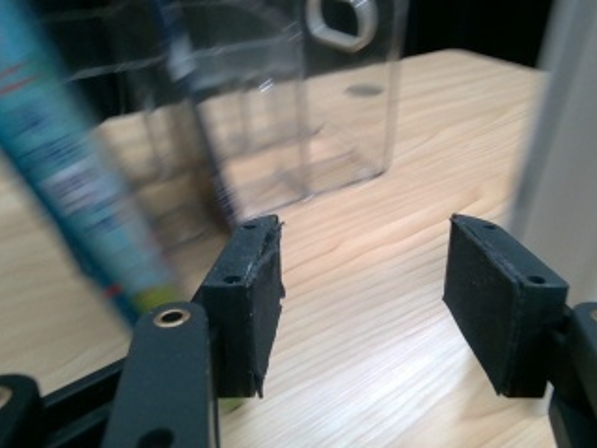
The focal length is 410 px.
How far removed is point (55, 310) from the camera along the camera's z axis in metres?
0.238

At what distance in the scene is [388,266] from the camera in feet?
0.824

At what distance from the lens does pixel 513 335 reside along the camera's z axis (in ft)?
0.219

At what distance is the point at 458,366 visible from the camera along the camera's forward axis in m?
0.190

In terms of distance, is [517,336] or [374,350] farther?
[374,350]

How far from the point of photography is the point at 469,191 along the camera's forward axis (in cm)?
31.4

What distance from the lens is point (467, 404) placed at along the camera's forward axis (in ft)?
0.574

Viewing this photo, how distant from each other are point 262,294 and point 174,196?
0.259 metres

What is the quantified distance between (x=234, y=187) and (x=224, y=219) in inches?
4.15

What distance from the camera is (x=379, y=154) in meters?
0.338

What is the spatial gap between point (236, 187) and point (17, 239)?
0.513 feet

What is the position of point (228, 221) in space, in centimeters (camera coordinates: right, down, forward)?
(-3.8, -0.2, 22.5)

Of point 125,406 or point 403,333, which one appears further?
point 403,333

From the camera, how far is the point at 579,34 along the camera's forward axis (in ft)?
0.392

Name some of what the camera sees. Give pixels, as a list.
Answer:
- clear acrylic stand (303, 103)

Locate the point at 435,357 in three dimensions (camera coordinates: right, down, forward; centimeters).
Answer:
(6.8, 6.6, 19.5)

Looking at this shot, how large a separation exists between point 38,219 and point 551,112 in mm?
338

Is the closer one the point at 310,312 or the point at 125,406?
the point at 125,406
